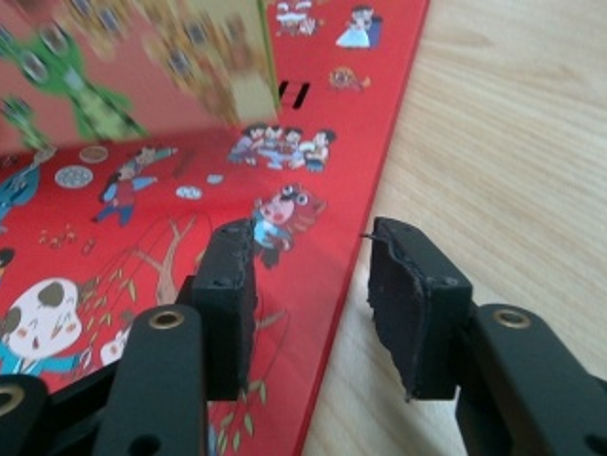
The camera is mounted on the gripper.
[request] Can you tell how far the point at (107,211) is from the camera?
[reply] around 14.0 cm
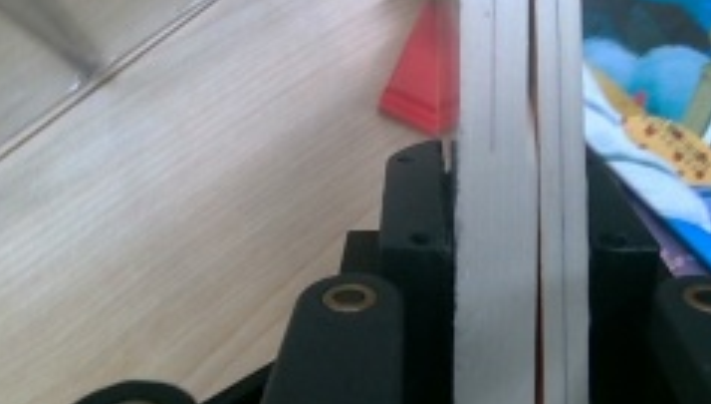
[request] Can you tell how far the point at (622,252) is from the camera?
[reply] around 7.7 cm
